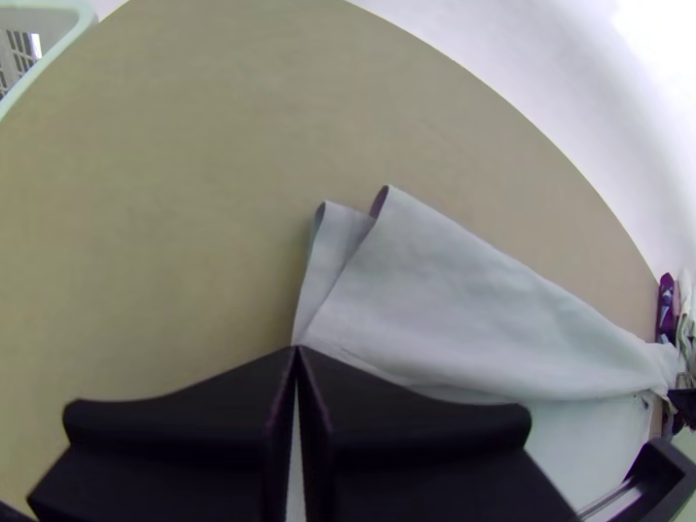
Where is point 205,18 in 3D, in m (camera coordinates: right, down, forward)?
(-0.105, -0.198, 0.201)

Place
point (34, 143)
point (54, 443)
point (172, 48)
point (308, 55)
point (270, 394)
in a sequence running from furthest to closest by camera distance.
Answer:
point (308, 55), point (172, 48), point (34, 143), point (54, 443), point (270, 394)

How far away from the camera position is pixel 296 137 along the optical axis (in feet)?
0.642

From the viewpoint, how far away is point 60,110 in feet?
0.449

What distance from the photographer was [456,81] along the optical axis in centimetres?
29.7

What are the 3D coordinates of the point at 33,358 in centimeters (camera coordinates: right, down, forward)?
(-14.7, 4.7, 10.2)

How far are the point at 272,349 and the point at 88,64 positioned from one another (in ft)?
0.756

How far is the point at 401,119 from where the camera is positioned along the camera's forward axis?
0.787ft

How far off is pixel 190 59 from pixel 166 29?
4.7 cm

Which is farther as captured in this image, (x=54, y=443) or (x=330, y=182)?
(x=330, y=182)

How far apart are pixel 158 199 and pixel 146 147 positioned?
0.116 ft

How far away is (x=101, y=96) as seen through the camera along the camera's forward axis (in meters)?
0.151

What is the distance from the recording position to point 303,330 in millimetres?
160

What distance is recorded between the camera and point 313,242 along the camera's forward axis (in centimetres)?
17.2

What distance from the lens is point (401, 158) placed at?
0.741ft

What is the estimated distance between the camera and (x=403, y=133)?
9.25 inches

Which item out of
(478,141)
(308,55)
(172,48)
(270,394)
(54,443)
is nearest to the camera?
(270,394)

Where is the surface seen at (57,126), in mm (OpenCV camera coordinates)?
(-171, -86, 134)

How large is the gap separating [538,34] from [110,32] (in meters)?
0.455

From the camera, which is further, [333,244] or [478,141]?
[478,141]

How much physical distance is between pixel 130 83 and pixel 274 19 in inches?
5.34

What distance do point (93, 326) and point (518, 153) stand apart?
374 millimetres

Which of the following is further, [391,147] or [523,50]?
[523,50]
